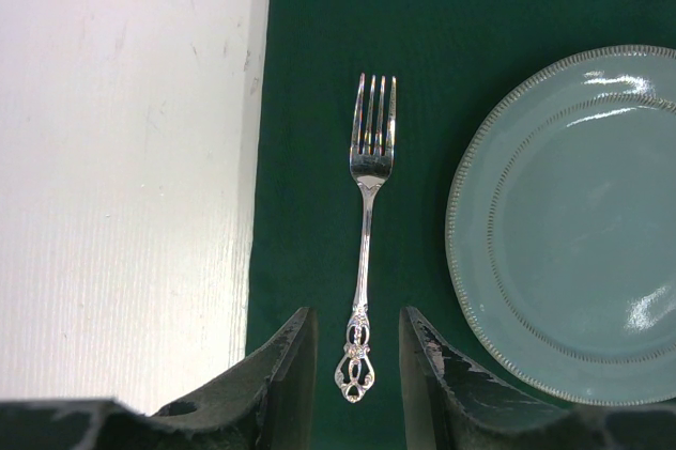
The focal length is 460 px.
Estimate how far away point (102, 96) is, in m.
0.29
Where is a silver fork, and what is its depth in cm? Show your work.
Pixel: (370, 152)
Edge pixels: (351, 402), (372, 138)
Apparent span = sqrt((372 - 351)**2 + (402 - 138)**2) = 265 px
Physical span ~ 17.1 cm
Depth = focal length * physical span / apparent span = 460 * 17.1 / 265 = 29.7 cm
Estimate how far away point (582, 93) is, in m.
0.28
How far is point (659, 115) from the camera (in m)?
0.28
